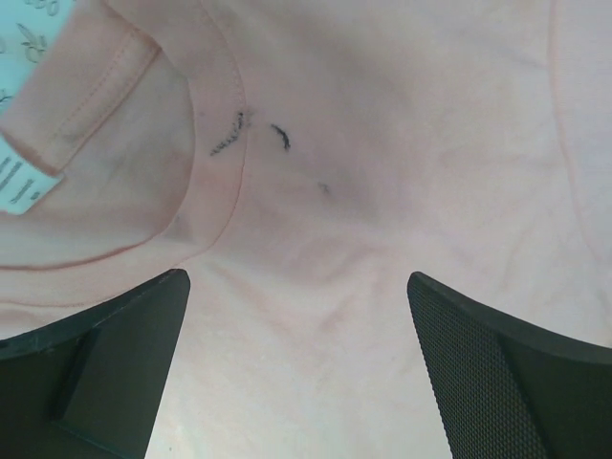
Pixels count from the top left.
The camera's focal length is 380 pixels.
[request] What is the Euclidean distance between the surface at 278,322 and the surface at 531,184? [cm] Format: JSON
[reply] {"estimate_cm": 14.2}
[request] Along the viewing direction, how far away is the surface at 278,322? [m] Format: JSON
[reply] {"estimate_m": 0.203}
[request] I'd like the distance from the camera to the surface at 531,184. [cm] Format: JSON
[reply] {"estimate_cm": 17.3}
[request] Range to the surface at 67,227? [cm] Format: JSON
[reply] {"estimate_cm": 16.8}
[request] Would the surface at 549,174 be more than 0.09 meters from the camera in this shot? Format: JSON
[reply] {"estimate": true}
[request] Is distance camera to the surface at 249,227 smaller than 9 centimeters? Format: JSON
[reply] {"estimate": false}
